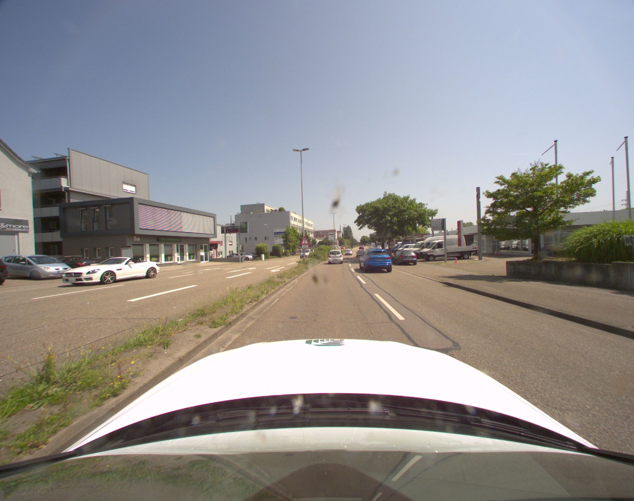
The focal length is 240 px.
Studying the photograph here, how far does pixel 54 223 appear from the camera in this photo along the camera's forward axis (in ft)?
94.1

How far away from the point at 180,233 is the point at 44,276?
1588 cm

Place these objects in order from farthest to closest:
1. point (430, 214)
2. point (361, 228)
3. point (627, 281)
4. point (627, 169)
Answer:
point (361, 228)
point (430, 214)
point (627, 169)
point (627, 281)

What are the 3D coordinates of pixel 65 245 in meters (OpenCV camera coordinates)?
(-27.94, -0.42, 25.88)

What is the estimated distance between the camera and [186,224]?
31.2m

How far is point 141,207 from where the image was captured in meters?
24.9

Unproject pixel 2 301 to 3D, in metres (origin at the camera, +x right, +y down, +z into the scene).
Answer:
(-10.21, 1.64, 7.59)

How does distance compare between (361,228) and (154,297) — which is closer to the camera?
(154,297)

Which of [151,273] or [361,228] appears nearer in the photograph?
[151,273]

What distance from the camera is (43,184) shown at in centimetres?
2652

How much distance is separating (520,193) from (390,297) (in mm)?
8788

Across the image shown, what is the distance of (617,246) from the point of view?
26.9 feet

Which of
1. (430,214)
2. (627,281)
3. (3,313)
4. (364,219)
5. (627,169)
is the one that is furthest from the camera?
(364,219)

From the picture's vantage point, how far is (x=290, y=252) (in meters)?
61.1

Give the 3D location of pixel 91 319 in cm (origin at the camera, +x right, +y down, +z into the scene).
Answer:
(-511, 155, 528)

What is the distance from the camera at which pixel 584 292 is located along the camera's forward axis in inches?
276

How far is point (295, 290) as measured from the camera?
9264 millimetres

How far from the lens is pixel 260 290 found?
707 centimetres

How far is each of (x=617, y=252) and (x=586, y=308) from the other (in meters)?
5.50

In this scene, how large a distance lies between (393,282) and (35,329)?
11058mm

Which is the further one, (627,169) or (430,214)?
(430,214)

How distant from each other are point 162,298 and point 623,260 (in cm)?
1581

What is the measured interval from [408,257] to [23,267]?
27409 mm
